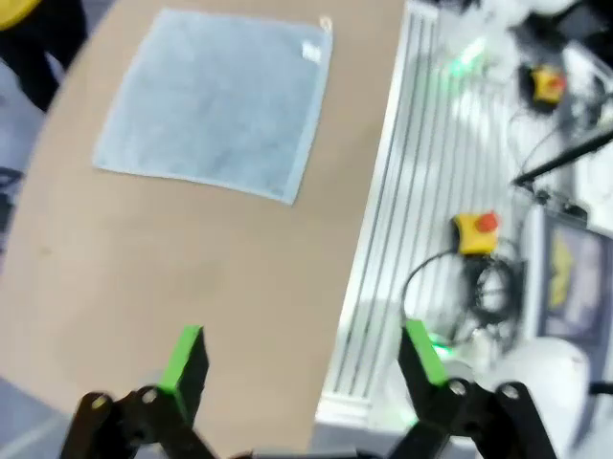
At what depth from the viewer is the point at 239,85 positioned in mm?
530

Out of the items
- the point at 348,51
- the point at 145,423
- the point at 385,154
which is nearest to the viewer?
the point at 145,423

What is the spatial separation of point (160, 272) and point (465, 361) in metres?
0.532

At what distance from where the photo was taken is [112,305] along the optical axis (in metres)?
0.465

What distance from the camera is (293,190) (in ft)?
1.685

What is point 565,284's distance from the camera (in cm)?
62.6

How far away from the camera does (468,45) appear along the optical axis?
67.7 centimetres

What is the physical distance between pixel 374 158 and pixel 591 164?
2.280ft

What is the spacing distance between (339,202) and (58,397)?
574mm

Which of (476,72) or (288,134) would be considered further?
(476,72)

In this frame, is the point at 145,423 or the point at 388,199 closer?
the point at 145,423

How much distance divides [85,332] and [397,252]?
22.49 inches

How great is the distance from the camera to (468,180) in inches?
27.48

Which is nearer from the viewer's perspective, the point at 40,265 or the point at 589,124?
the point at 40,265

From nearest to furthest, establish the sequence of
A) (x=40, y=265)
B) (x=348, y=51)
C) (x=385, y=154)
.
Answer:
(x=40, y=265) → (x=348, y=51) → (x=385, y=154)

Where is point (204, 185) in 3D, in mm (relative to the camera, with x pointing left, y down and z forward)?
(151, -76, 502)

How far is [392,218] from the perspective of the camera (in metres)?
0.665

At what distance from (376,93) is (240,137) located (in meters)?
0.243

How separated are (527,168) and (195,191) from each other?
0.751m

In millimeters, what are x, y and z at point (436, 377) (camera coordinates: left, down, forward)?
(-42, 45, 99)

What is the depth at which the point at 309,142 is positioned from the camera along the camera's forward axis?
1.729 ft

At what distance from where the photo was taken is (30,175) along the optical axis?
1.546 ft

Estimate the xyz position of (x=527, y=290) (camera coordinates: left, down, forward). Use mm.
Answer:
(-469, 116, 626)
